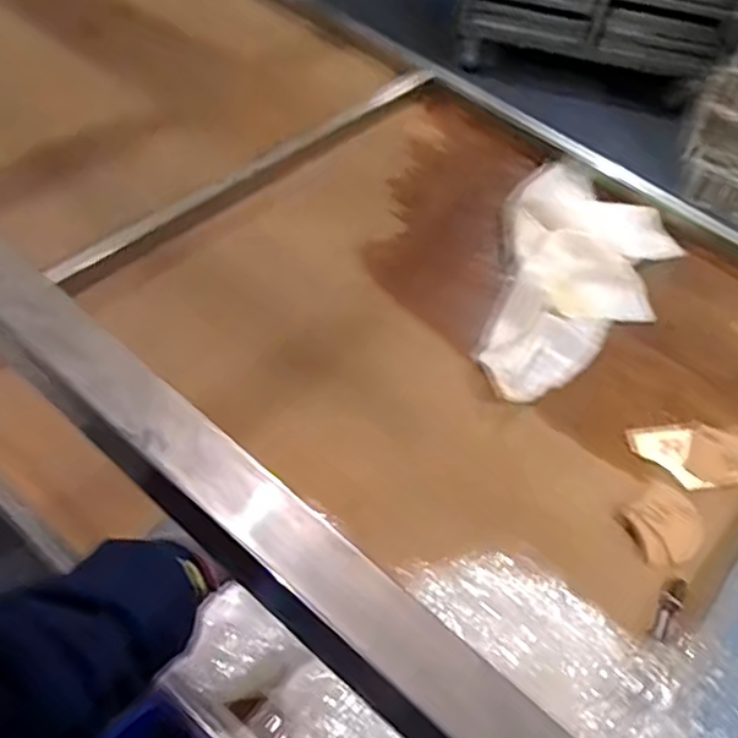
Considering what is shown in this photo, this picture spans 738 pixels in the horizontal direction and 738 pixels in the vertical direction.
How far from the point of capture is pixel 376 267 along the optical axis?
114.8 cm

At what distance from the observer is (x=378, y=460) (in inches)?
37.27

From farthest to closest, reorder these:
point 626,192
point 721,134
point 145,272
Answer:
point 721,134 > point 626,192 > point 145,272

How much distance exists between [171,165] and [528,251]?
2.543 ft

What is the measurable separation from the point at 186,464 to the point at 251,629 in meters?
0.513

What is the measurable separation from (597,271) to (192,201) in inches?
24.80

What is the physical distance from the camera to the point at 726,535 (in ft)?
2.881

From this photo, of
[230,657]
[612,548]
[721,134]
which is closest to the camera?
[230,657]

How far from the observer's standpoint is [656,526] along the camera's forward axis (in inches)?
34.95

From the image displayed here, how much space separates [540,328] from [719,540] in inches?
14.52

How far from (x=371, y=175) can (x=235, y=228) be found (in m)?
0.261

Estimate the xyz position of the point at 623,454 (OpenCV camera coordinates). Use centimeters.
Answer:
(33.5, 11.3, 95.3)

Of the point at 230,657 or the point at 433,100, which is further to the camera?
the point at 433,100

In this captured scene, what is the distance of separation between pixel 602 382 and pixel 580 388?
0.037m

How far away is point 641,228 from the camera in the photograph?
1245 millimetres

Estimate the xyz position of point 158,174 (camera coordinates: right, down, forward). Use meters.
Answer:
(-0.419, -0.388, 1.509)

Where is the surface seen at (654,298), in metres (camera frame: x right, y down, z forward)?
(0.437, -0.108, 1.115)

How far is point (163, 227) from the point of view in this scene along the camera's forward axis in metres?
1.109

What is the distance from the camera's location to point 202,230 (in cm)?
112.4

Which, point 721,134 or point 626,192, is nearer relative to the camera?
point 626,192

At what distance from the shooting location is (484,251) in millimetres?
1230

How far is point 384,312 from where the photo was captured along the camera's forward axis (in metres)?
0.959

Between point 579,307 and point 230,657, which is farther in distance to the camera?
point 579,307
